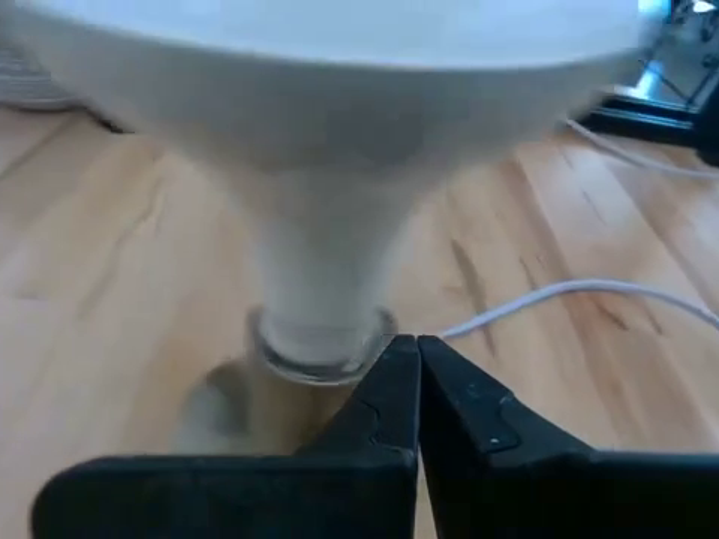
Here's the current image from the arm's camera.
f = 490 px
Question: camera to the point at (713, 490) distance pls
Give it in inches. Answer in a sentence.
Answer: Its depth is about 1.4 inches.

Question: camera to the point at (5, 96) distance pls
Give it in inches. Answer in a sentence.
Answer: It's 13.7 inches away.

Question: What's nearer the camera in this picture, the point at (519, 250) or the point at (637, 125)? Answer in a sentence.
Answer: It's the point at (519, 250).

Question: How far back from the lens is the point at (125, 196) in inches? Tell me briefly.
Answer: About 11.9 inches from the camera.

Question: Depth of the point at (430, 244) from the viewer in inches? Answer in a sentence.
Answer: It's roughly 12.2 inches from the lens.

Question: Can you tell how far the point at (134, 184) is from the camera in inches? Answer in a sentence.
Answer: It's 12.4 inches away.

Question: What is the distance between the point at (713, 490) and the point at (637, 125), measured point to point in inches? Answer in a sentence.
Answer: It comes to 21.2 inches.

